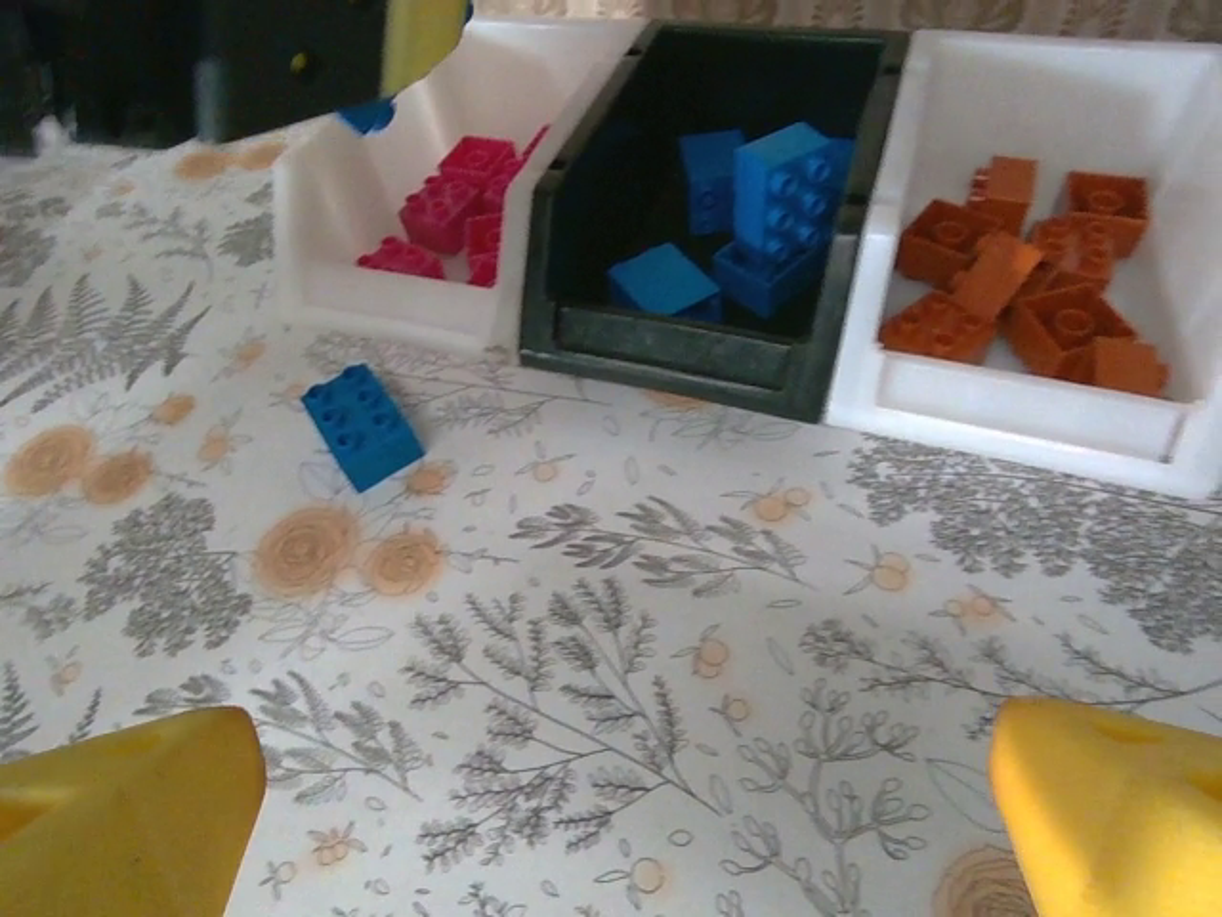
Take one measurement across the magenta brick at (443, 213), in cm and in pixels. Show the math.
Real span ≈ 3.1 cm
Edge pixels: (408, 200), (465, 222)
Span in pixels = √((465 − 408)² + (222 − 200)²) = 61 px
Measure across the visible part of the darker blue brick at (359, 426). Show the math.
Real span ≈ 3.1 cm
Edge pixels: (327, 445), (396, 406)
Span in pixels = √((396 − 327)² + (445 − 406)²) = 79 px
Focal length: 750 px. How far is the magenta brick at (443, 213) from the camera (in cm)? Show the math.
Distance from the camera = focal length × real span ÷ span in pixels = 750 × 3.1 ÷ 61 = 38.1 cm
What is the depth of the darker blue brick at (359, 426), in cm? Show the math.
Distance from the camera = focal length × real span ÷ span in pixels = 750 × 3.1 ÷ 79 = 29.4 cm
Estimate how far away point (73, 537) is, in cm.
30.6
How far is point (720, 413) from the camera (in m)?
0.307
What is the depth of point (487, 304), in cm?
30.1
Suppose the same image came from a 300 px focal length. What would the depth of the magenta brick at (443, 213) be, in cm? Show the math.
Distance from the camera = focal length × real span ÷ span in pixels = 300 × 3.1 ÷ 61 = 15.2 cm
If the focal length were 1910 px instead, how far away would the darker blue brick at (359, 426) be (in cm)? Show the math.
Distance from the camera = focal length × real span ÷ span in pixels = 1910 × 3.1 ÷ 79 = 74.9 cm
